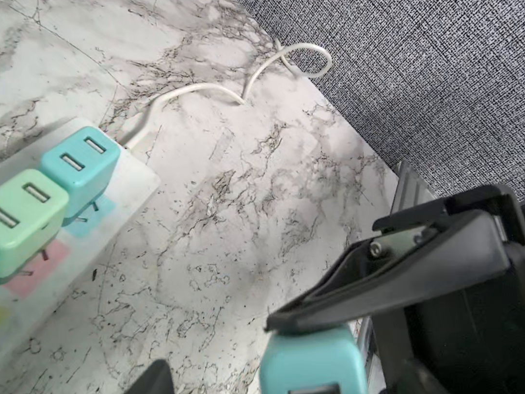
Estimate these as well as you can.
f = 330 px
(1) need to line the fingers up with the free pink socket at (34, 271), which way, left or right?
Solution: left
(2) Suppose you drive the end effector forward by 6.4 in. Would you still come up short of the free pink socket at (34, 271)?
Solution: No.
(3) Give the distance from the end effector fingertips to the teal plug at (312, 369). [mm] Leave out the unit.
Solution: 17
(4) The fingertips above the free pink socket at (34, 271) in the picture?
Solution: No.
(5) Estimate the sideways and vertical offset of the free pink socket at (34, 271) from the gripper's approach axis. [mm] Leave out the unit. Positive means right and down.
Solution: [-137, 32]
